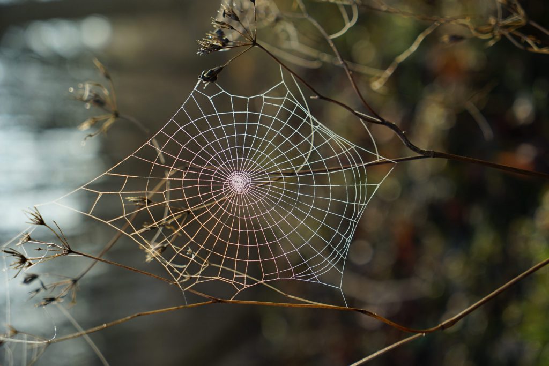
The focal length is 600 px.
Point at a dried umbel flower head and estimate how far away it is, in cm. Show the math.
Location: (97, 101)
Endpoints: (95, 59), (99, 132)
Span in the image = √((99 - 95)² + (132 - 59)²) = 73 px
True span ≈ 4.2 cm
Distance = focal length · true span / span in the image = 600 · 4.2 / 73 = 34.5 cm
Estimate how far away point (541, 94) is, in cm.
49.9
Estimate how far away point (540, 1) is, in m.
0.469
